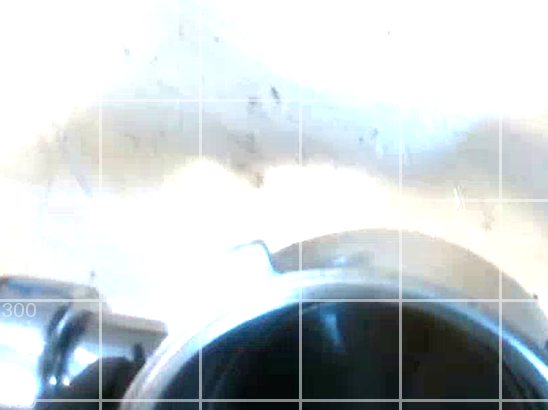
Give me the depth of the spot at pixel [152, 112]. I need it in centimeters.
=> Approx. 26.1cm
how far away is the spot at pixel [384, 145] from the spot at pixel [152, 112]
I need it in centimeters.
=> Approx. 7.3cm
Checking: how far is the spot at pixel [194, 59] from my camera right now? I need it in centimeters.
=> Approx. 25.4cm
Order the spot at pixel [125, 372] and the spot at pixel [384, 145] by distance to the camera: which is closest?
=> The spot at pixel [125, 372]
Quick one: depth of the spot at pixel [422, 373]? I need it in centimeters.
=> Approx. 12.4cm
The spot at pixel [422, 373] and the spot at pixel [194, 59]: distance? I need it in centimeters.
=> Approx. 15.4cm
